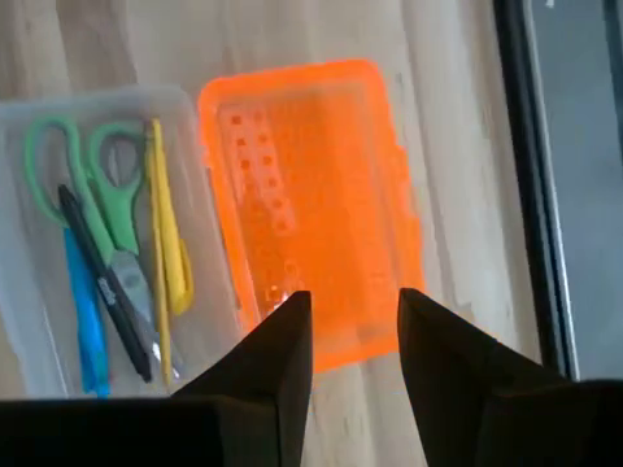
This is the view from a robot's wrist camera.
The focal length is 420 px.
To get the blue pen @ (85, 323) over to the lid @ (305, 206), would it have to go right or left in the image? right
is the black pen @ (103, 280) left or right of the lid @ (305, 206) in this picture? left
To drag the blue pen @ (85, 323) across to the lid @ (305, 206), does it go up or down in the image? up
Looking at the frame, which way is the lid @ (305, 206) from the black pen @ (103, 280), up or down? up
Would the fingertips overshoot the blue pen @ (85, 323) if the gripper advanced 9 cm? no
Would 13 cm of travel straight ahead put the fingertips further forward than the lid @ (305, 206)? no
